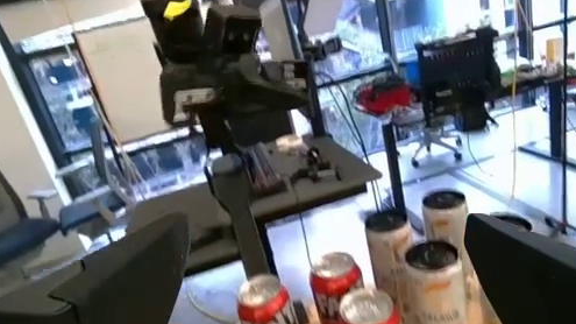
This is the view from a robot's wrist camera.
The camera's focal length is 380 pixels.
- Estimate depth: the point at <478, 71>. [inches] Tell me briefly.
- Seen from the camera, the point at <478, 71> lies at a depth of 87.0 inches.
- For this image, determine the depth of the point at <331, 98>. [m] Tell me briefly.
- The point at <331, 98> lies at roughly 3.568 metres from the camera.
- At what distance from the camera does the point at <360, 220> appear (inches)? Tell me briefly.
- Measured from the camera, the point at <360, 220> is 107.9 inches away.
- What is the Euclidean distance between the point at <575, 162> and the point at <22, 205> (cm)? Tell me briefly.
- Going straight from the point at <575, 162> to the point at <22, 205> covers 425.8 centimetres.
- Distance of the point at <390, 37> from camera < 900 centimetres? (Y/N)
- Y
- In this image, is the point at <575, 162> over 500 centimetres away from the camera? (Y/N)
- N
